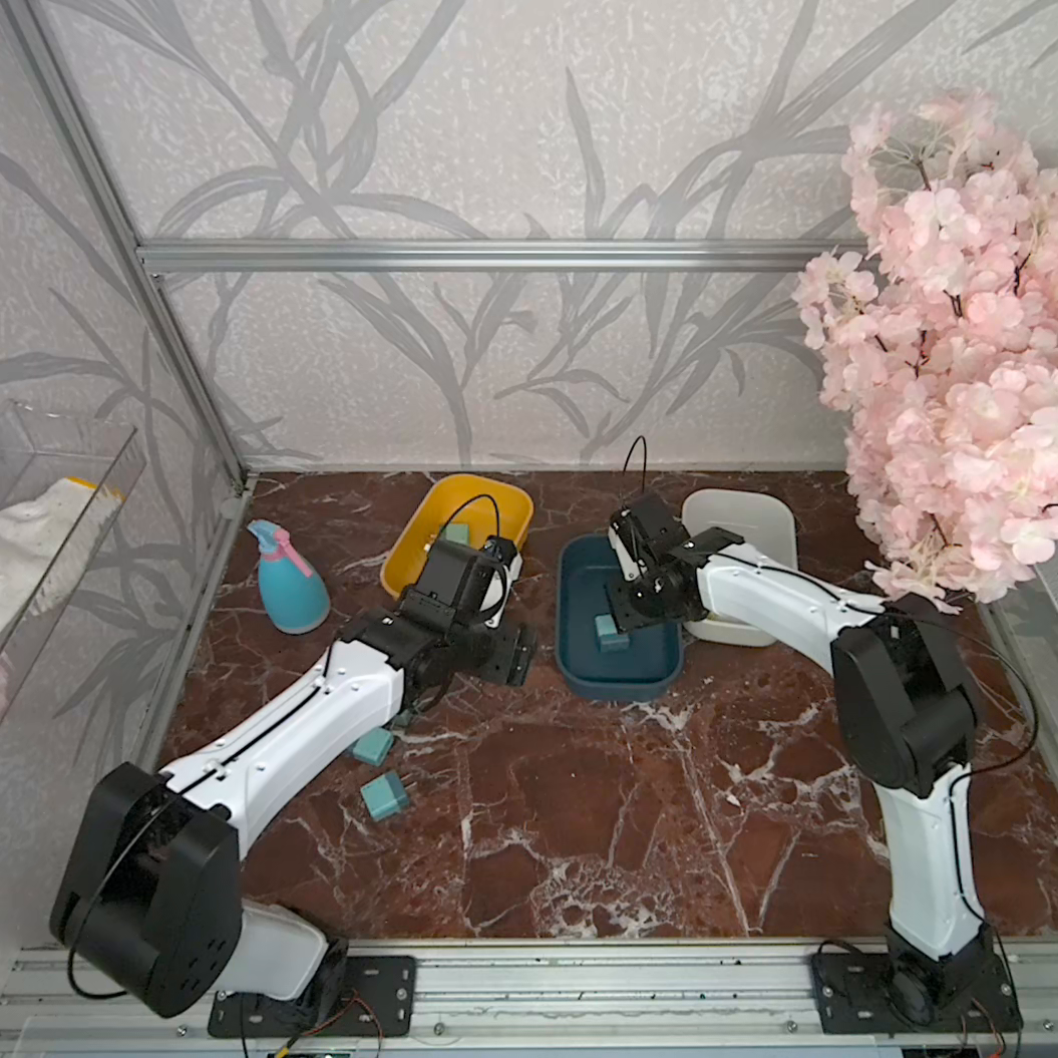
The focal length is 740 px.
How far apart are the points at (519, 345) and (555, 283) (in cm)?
11.5
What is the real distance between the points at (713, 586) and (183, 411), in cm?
86.0
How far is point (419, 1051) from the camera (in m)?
0.730
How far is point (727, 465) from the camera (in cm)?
126.6
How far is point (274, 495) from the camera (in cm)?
120.7
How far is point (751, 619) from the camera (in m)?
0.674
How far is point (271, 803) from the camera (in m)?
0.481
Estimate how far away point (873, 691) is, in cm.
54.1
